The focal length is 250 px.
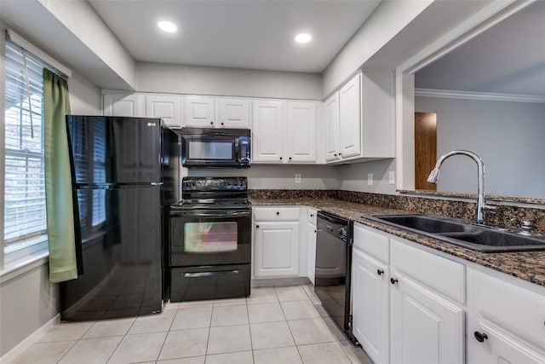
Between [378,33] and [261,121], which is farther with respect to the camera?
[261,121]

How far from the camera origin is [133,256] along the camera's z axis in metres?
2.03

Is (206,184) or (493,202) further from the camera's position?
(206,184)

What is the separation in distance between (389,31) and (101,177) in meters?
2.38

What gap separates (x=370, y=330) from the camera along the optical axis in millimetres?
1439

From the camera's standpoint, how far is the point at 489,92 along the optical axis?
138 inches

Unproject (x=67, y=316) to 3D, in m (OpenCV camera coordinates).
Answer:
(-1.62, 1.06, 1.93)

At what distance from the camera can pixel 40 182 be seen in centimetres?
181

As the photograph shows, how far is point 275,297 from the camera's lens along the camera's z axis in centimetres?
235

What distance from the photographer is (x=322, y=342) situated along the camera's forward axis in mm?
1692

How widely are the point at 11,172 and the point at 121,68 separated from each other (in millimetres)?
1280

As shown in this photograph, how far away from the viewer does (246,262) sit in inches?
91.8

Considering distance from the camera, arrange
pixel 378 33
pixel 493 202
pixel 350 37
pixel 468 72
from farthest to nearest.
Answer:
pixel 468 72
pixel 350 37
pixel 378 33
pixel 493 202

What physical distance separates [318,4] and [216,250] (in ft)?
7.15

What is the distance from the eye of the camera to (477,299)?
0.81 m

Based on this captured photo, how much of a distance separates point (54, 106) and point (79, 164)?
17.9 inches

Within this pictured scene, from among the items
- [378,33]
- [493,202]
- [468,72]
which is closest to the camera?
[493,202]

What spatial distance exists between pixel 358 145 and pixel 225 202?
57.3 inches

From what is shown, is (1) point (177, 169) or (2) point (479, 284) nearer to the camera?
(2) point (479, 284)

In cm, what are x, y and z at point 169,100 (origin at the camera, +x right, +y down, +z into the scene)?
(-115, -91, 272)

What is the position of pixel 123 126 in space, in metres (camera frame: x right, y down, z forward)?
(-1.20, -0.45, 1.98)

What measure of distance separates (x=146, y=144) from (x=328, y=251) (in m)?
1.71

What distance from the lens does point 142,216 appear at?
203 centimetres
